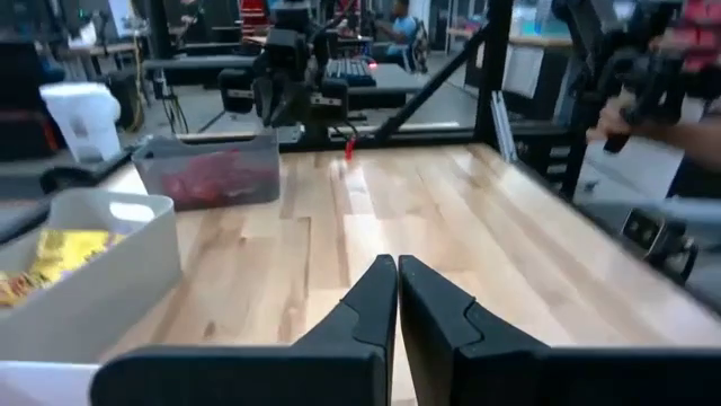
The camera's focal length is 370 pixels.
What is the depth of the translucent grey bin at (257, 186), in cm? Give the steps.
True span ≈ 18.2 cm
Edges: (140, 176), (278, 165)
Span in pixels = √((278 − 140)² + (176 − 165)²) = 138 px
Distance from the camera = focal length × true span ÷ span in pixels = 370 × 18.2 ÷ 138 = 48.8 cm
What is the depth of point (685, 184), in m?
2.227
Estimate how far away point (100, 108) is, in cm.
322.3
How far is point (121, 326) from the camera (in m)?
0.312
